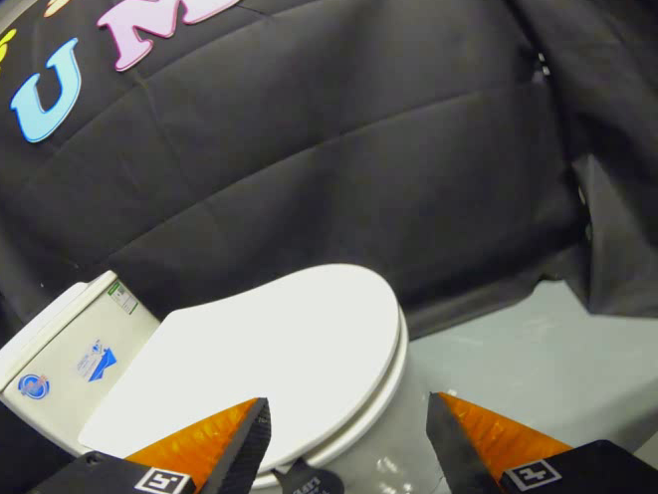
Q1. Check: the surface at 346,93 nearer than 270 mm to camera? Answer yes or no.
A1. no

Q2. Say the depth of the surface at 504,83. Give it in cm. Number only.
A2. 58.7

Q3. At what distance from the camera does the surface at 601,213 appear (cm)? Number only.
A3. 63.2

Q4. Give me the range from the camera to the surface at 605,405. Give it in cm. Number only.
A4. 35.7

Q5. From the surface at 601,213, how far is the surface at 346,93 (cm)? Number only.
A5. 72.3

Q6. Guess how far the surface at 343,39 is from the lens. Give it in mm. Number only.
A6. 564

